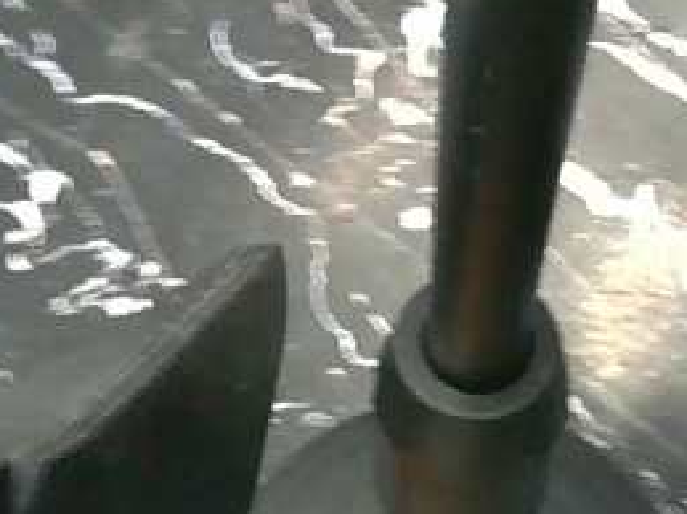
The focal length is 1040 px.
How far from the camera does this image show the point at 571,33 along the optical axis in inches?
3.08

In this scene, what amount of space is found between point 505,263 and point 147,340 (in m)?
0.037

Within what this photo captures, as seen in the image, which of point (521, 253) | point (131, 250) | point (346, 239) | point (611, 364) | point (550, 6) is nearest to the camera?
point (550, 6)

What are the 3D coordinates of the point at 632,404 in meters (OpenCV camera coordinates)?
(0.073, 0.037, 0.260)

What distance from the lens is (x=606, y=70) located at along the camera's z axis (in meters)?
0.274

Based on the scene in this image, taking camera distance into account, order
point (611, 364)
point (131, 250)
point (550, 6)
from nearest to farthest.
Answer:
1. point (550, 6)
2. point (611, 364)
3. point (131, 250)

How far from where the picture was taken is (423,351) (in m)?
0.122

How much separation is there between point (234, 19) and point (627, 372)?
0.511 feet

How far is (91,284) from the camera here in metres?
0.320

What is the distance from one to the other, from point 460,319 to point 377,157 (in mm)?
186

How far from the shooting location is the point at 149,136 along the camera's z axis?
1.052 ft

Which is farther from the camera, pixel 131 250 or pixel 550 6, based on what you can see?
pixel 131 250

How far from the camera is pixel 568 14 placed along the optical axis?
7.6 centimetres

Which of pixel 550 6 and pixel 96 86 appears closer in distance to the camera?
pixel 550 6

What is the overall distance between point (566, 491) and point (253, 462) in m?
0.135

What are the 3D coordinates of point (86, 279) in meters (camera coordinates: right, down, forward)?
(-0.074, 0.006, 0.321)

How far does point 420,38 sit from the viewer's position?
29.4cm

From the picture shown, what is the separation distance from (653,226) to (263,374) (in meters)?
0.151

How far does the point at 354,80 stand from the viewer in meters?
0.300

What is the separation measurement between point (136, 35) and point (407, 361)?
0.760ft

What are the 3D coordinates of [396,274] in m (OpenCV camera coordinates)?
(0.015, 0.004, 0.287)

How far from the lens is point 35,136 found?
33.5 cm

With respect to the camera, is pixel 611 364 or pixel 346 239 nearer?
pixel 611 364
